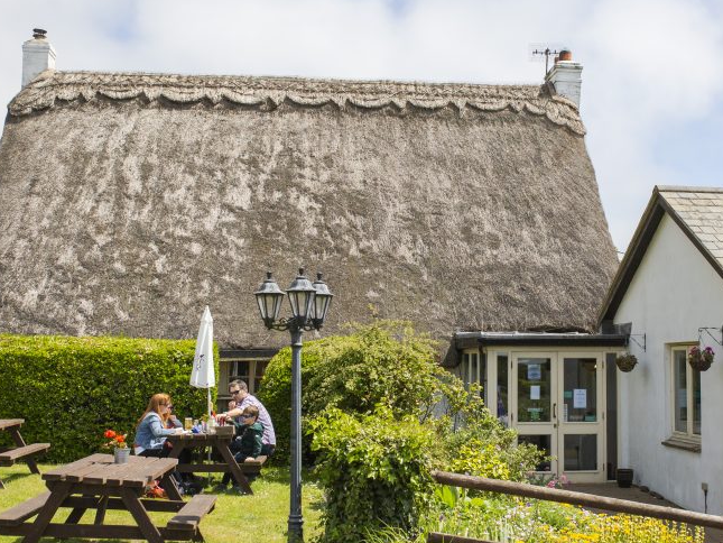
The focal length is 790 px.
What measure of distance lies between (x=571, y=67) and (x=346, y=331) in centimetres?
961

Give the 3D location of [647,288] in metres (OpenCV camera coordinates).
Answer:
(4.31, 0.26, 11.68)

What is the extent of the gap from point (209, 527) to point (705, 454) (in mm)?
6147

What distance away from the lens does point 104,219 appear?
15.4m

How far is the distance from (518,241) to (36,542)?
10.7 m

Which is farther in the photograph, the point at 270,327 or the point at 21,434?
the point at 21,434

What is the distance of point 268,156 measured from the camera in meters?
16.7

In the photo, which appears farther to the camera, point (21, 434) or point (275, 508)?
point (21, 434)

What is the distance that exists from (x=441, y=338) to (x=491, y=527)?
7.75m

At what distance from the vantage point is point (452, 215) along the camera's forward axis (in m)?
15.7

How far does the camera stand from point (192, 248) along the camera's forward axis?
48.9 ft

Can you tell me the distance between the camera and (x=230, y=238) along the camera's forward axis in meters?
15.1

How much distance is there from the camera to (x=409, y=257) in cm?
1496

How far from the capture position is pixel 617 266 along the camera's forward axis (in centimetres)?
1583

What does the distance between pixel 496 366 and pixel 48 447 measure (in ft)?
22.2

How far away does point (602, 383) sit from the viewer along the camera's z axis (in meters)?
12.4

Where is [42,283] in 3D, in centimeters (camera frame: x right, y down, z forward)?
(-571, 22, 1462)

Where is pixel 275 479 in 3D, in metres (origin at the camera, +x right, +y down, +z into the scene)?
(-1.23, 2.98, 11.39)

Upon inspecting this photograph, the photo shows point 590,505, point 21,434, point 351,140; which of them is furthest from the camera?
point 351,140

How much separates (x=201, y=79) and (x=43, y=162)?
399cm

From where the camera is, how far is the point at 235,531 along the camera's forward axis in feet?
27.2

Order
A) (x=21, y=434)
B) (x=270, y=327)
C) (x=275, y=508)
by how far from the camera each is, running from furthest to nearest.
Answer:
(x=21, y=434), (x=275, y=508), (x=270, y=327)

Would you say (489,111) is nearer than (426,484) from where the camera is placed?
No
